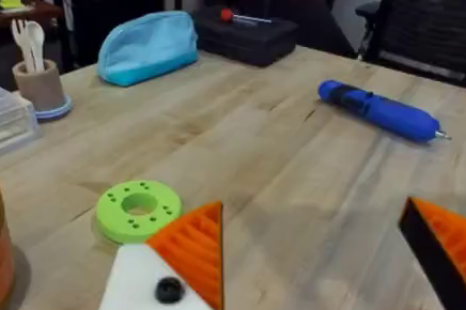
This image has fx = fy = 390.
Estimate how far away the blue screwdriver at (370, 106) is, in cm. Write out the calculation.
Physical size: about 22.4 cm
Endpoints: (319, 86), (450, 138)
Size in the image = sqrt((450 - 319)^2 + (138 - 86)^2) = 141 px
Depth = focal length * physical size / size in the image = 390 * 22.4 / 141 = 62.0 cm
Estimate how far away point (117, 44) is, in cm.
65.0
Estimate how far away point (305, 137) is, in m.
0.585
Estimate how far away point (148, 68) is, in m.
0.694
